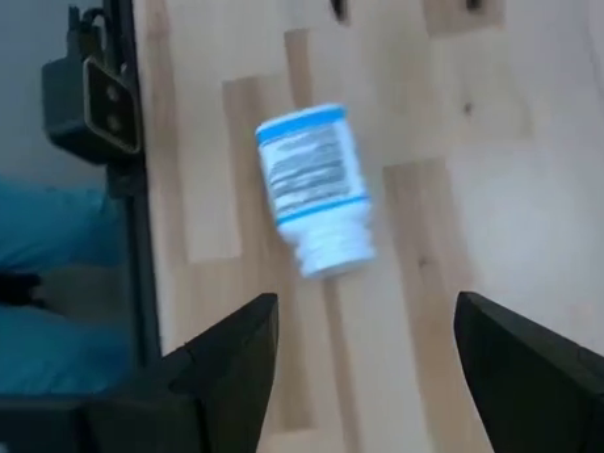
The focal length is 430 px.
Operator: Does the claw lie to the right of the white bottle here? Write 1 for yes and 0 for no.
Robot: 1
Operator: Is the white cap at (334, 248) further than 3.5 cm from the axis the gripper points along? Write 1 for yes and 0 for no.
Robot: 0
